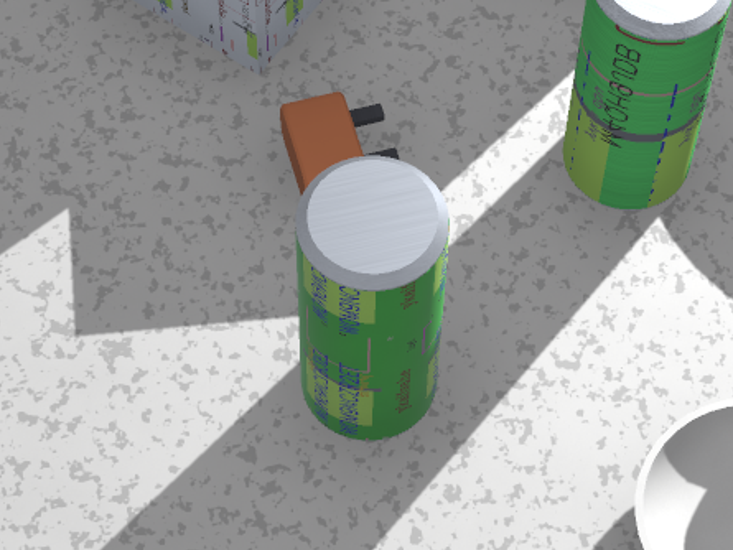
Not the pixel distance, the real one: how far is pixel (x=496, y=121) from pixel (x=476, y=12)? Measure in cm. Just the number.

5.5

What's the distance to the can located at (x=371, y=295) from the camera position? Measure in cm. Just the number.

80.9

Depth-wise, which is further back, pixel (x=425, y=297) or the charger located at (x=325, y=134)?

charger located at (x=325, y=134)

please estimate depth for pixel (x=476, y=12)
Measure in cm. Just the number.

101.5

Checking: how far is pixel (x=266, y=53) from my camera right now? Measure in cm. Just the number.

99.2

Out of pixel (x=496, y=121) and pixel (x=404, y=290), which one is the farther away?

pixel (x=496, y=121)

How far away does pixel (x=417, y=488) sit from the point where this was shot? Measure in cm. Just the number.

91.2

